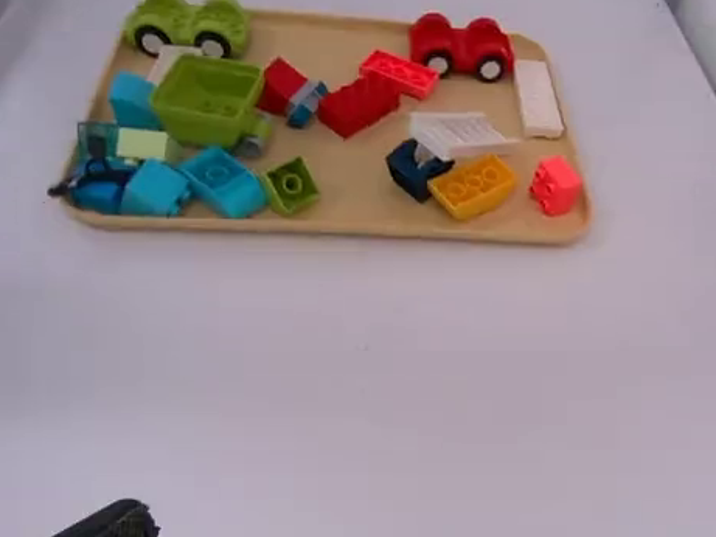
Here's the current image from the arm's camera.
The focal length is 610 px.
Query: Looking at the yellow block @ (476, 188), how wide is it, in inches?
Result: 1.5
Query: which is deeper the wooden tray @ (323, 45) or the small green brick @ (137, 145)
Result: wooden tray
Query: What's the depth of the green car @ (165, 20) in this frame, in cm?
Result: 50.2
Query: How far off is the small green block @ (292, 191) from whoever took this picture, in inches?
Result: 16.7
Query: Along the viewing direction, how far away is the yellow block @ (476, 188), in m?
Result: 0.446
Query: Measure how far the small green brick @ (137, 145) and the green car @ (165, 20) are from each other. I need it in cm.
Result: 16.2
